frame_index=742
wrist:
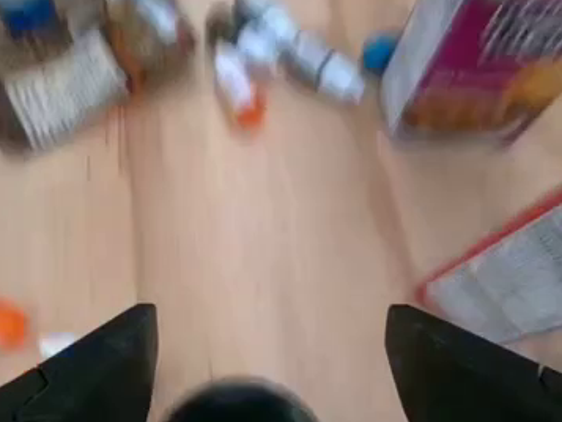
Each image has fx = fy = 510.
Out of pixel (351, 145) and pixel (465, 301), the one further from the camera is pixel (351, 145).
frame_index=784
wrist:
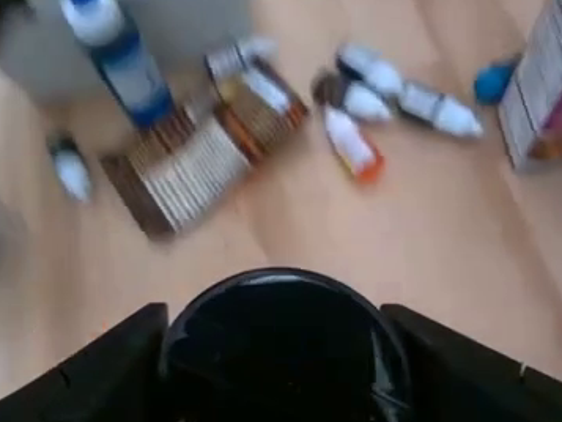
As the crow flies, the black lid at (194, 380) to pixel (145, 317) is 19 millimeters.
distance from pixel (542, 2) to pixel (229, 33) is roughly 197 millimeters
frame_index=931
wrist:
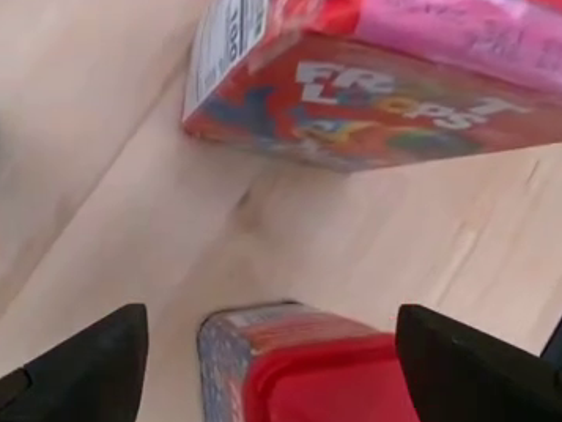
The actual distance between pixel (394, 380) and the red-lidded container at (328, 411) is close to 18 millimeters.
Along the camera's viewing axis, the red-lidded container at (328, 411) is 119 millimeters out.
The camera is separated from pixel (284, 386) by 117 millimeters.
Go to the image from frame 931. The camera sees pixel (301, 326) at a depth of 149 millimeters.
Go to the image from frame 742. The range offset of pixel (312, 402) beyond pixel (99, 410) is 160 millimeters.
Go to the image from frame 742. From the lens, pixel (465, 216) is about 282 millimeters away.
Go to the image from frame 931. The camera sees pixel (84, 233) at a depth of 180 millimeters.
